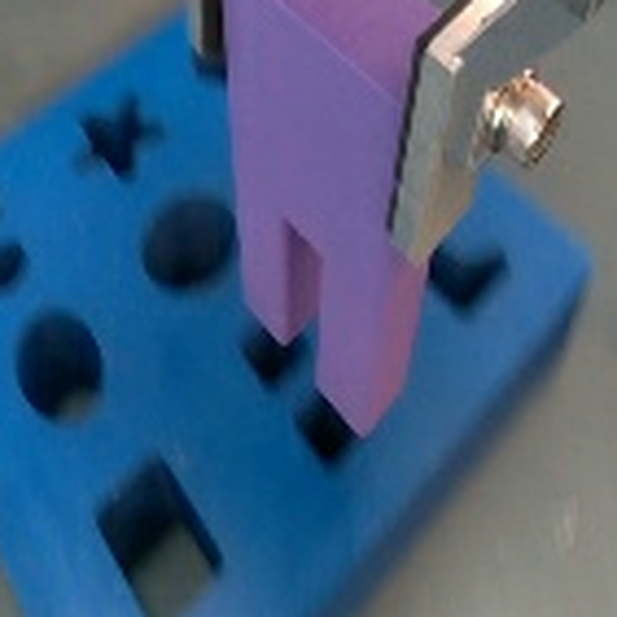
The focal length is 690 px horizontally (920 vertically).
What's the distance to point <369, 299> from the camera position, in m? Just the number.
0.165
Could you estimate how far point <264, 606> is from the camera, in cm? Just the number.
22.7
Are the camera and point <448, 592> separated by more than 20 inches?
nope
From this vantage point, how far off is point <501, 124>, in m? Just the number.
0.111
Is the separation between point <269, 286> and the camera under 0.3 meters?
yep
